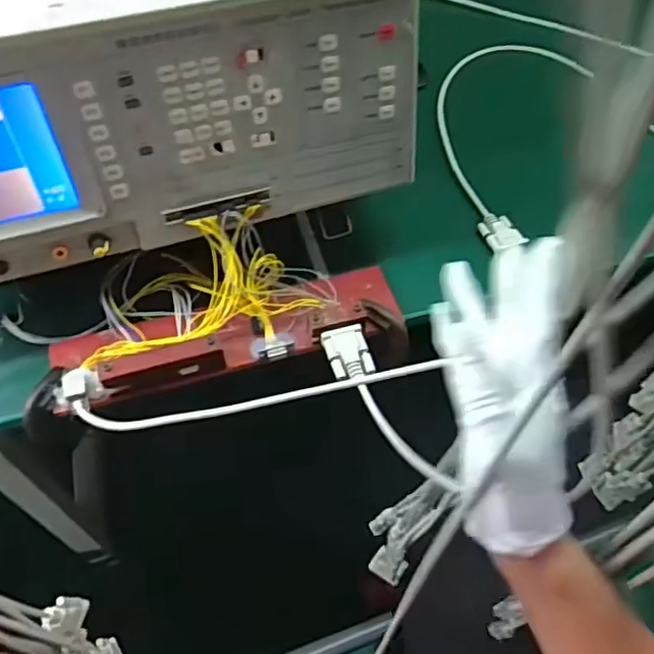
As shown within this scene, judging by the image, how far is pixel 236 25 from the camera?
39.6cm

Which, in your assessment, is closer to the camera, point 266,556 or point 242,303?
point 242,303

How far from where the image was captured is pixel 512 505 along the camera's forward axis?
29.9cm

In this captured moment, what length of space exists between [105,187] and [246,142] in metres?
0.11

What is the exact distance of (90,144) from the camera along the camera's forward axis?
411mm

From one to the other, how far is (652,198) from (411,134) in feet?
1.02

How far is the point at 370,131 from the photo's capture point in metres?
0.48

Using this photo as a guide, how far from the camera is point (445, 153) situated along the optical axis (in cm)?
65.7

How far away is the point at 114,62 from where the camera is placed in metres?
0.39

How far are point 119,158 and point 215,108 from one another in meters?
0.08

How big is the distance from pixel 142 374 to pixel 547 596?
32.2 centimetres

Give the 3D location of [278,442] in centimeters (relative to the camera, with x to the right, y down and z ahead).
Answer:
(-6.8, 16.2, 83.8)

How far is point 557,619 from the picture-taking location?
0.31 metres

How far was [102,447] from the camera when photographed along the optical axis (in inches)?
42.93

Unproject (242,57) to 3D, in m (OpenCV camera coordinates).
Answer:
(-0.058, -0.185, 0.411)

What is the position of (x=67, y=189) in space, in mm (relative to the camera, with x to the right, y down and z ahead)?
(-187, -99, 431)

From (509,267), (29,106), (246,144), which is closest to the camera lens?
(509,267)

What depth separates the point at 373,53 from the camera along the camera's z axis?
439 mm

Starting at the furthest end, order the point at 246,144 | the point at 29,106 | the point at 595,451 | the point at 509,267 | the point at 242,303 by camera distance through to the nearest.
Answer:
the point at 595,451 > the point at 242,303 > the point at 246,144 > the point at 29,106 > the point at 509,267

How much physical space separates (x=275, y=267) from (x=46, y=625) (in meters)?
0.36

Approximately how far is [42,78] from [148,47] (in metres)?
0.07

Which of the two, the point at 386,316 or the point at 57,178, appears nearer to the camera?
the point at 57,178
